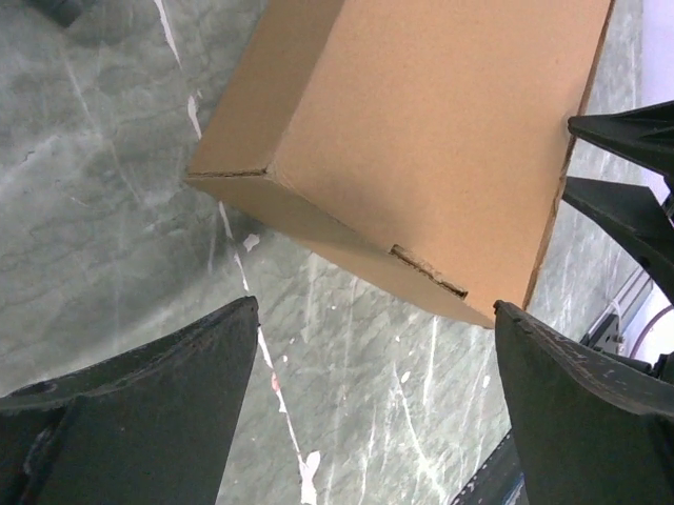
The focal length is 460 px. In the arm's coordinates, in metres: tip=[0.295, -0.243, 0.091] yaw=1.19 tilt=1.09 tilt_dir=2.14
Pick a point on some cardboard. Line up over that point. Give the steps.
Cardboard: at (387, 142)
Going straight down, the gripper lands at: (248, 283)
Error right in the picture ≈ 0.020 m
Error up in the picture ≈ 0.058 m
Picture right, in the arm's axes = (cos(yaw), sin(yaw)) = (cos(1.19), sin(1.19)) = (0.372, 0.928)
Picture up, in the arm's axes = (-sin(yaw), cos(yaw)) = (-0.928, 0.372)
Move = error right × picture right + error up × picture up = 0.020 × (0.372, 0.928) + 0.058 × (-0.928, 0.372) = (-0.046, 0.040) m
New position = tip + move = (0.295, -0.243) + (-0.046, 0.040) = (0.249, -0.203) m
Length of the move = √((-0.046)² + 0.040²) = 0.061 m
Lined up to begin with (within 0.02 m)? 0.061 ≥ 0.02, so no
